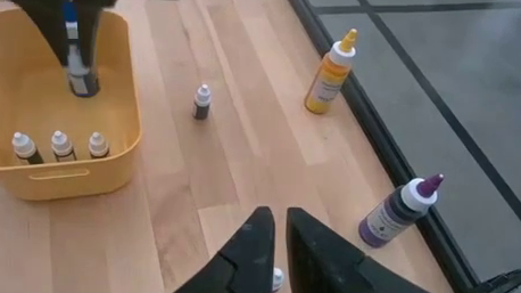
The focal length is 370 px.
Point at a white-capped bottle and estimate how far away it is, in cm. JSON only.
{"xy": [63, 147], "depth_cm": 35.3}
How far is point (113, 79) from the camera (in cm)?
45.0
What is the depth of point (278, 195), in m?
0.411
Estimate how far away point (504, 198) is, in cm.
156.6
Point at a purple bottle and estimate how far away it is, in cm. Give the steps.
Pixel: (406, 204)
Opposite edges: (391, 194), (414, 221)
Size in the image = √((414 - 391)² + (221 - 194)²) = 35 px
True size ≈ 3.2 cm
Depth = focal length × true size / size in the image = 370 × 3.2 / 35 = 33.8 cm
